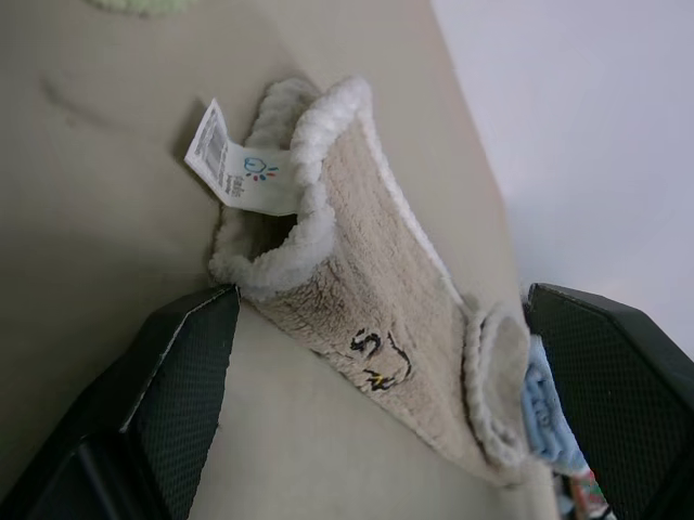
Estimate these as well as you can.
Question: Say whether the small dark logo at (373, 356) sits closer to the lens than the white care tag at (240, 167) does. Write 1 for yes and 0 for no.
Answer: 0

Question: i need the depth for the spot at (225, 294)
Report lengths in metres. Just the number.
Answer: 0.09

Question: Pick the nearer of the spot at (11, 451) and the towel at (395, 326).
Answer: spot at (11, 451)

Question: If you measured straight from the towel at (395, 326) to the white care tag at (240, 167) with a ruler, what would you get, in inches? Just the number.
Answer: 3

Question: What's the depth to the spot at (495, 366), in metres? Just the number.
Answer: 0.29

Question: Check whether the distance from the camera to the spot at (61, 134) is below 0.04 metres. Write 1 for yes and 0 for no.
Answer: 0

